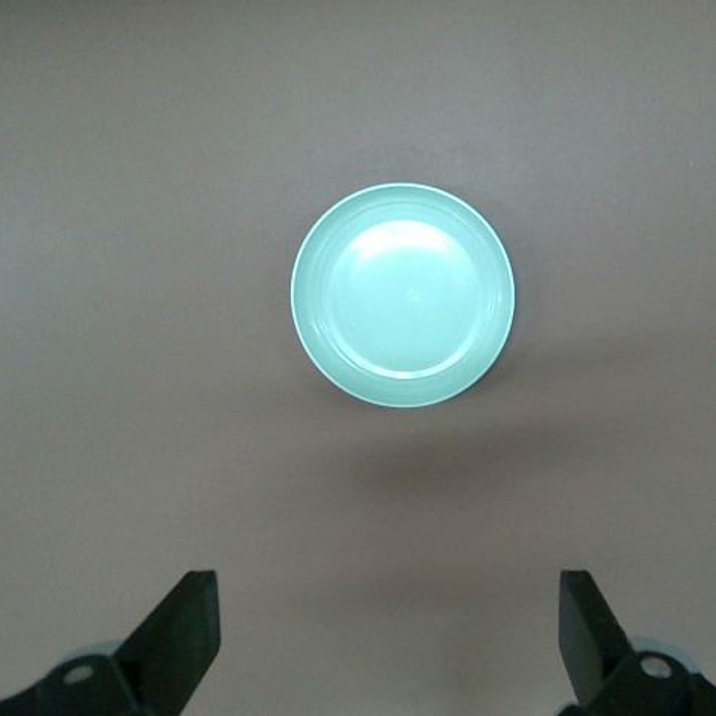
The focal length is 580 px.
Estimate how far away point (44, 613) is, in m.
0.608
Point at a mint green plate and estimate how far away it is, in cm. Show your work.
Pixel: (403, 284)
Edge pixels: (291, 295), (513, 295)
Apparent size = 513 - 291 = 222 px
Physical size ≈ 19.6 cm
Distance from the camera = focal length · physical size / apparent size = 580 · 19.6 / 222 = 51.2 cm
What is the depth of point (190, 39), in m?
0.501
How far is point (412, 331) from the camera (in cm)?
53.0
